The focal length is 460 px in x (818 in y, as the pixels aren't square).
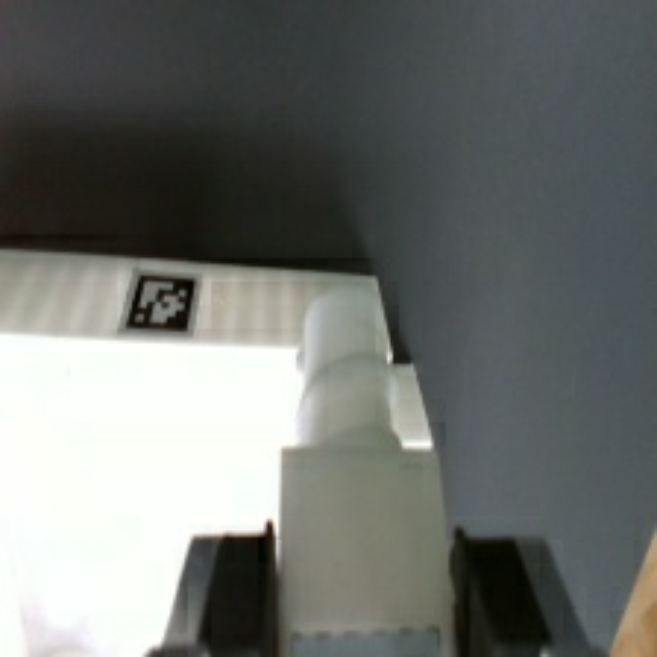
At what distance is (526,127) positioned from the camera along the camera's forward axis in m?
0.18

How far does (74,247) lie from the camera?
174 mm

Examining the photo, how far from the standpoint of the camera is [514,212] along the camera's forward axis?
0.624 feet

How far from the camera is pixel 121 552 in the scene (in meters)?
0.20

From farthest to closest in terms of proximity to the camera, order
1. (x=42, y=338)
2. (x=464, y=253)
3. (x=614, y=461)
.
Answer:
(x=614, y=461) > (x=464, y=253) > (x=42, y=338)

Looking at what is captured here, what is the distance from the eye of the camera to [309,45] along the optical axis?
162 millimetres

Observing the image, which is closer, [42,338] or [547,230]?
[42,338]

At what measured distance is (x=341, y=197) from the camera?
7.09 inches

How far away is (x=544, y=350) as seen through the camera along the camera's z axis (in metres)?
0.21

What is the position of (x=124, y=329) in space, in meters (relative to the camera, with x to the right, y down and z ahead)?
(-0.070, 0.001, 0.157)

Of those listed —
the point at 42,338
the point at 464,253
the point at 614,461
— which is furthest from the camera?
the point at 614,461

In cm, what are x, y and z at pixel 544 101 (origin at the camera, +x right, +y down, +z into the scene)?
(8.0, -4.8, 17.7)

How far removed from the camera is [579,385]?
22.2cm

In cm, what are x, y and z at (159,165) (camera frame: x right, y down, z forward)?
(-6.3, -3.2, 16.9)

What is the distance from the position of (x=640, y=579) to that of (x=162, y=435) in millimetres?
271

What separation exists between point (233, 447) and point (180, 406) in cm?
3.0

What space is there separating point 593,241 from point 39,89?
0.708 ft

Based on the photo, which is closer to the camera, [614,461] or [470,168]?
[470,168]

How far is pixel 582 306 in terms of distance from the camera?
0.21 m

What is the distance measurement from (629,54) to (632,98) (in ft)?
0.04

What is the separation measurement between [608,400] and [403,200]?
125 mm

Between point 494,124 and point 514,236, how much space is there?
0.101 feet
